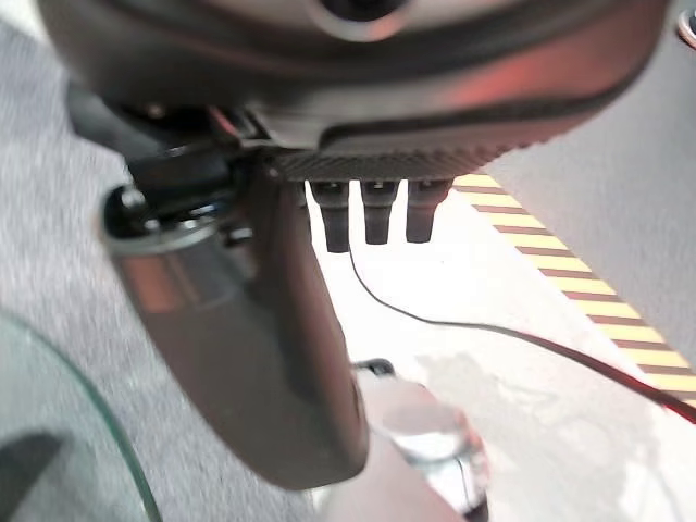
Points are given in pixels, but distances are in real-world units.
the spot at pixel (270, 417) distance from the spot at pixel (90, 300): 67.5 centimeters
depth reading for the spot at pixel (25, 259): 61.0 centimeters
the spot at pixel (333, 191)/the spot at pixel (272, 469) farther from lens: The spot at pixel (333, 191)
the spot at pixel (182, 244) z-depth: 4.9 centimeters
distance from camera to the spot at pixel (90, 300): 57.9 centimeters
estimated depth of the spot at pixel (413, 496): 21.1 centimeters
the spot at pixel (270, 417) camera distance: 6.7 centimeters
